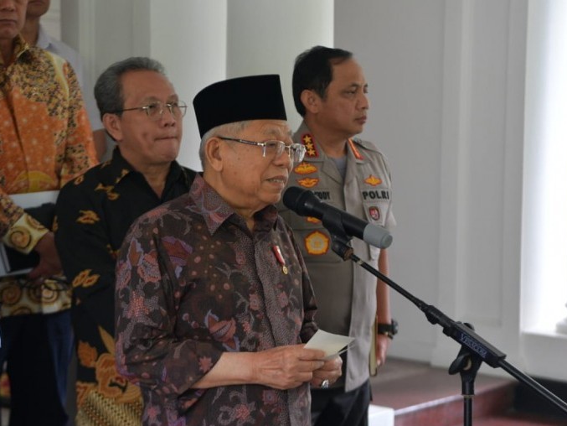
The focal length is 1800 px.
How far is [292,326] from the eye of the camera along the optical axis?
393 cm

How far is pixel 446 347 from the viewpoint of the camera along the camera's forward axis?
1082 centimetres

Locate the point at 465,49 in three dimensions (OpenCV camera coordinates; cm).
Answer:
(109, -98, 1080)

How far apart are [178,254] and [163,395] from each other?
292 mm

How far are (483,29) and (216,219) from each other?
7081 mm

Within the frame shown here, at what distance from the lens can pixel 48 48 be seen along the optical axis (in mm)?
6619

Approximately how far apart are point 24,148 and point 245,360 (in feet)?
7.23

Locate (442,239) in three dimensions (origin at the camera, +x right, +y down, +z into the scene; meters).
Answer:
(0.97, 0.16, 10.99)

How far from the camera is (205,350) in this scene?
11.9 ft

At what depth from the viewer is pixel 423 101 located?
1116cm

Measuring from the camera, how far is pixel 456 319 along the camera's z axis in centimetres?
1093

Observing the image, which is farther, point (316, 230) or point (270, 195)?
point (316, 230)

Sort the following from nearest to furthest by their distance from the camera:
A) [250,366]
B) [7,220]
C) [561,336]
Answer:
1. [250,366]
2. [7,220]
3. [561,336]

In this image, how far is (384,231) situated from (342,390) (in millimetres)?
1741

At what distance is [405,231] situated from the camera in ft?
37.1

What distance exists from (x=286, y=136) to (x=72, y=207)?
109 cm

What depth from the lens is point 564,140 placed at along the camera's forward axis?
1060cm

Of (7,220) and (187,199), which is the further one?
(7,220)

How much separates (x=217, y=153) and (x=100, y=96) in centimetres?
121

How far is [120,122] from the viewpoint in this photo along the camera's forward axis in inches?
196

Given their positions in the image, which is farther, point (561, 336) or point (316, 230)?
point (561, 336)

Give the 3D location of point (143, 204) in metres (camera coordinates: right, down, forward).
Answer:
(-0.38, -0.02, 4.92)

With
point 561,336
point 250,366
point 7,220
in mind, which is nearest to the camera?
point 250,366
